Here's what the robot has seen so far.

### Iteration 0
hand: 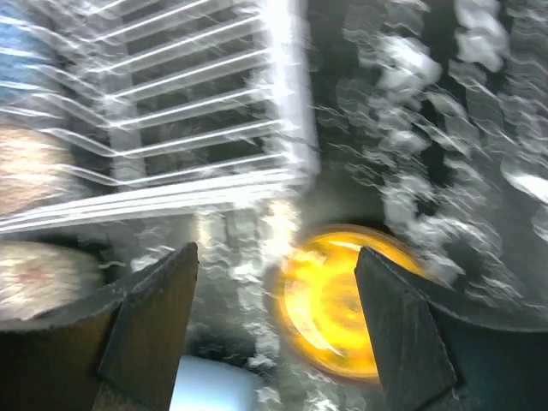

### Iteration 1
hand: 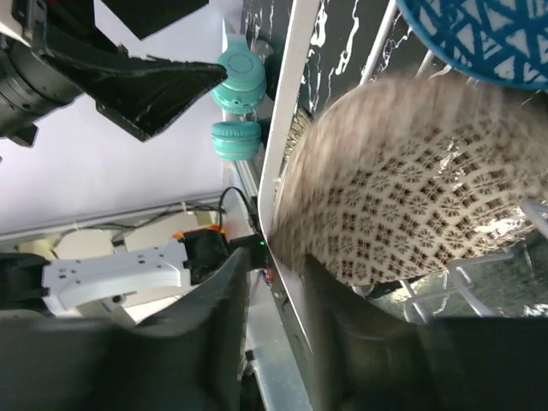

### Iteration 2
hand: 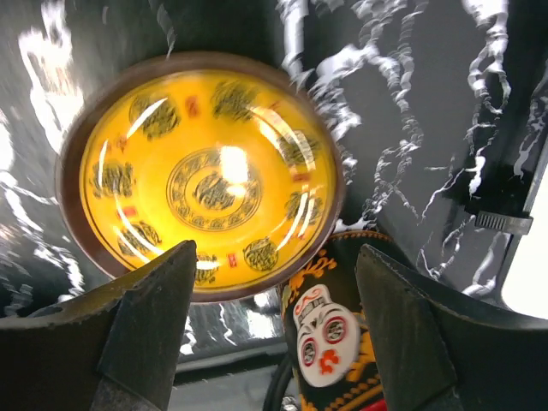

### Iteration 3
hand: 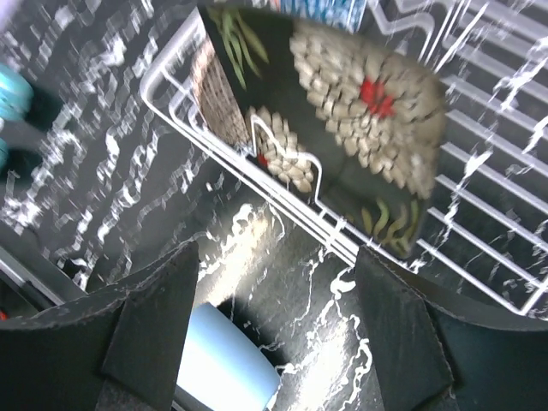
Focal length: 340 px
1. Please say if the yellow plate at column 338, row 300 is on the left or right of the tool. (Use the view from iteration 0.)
Easy: right.
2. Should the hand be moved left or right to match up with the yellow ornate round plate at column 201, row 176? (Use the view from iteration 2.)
The yellow ornate round plate at column 201, row 176? left.
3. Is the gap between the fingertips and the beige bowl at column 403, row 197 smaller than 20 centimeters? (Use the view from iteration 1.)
Yes
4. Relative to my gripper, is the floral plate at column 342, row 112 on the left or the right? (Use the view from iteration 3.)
Confirmed: right.
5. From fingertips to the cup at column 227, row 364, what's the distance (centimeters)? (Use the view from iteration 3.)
approx 19.9 centimeters
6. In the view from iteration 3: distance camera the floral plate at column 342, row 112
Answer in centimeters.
23.8 centimeters.
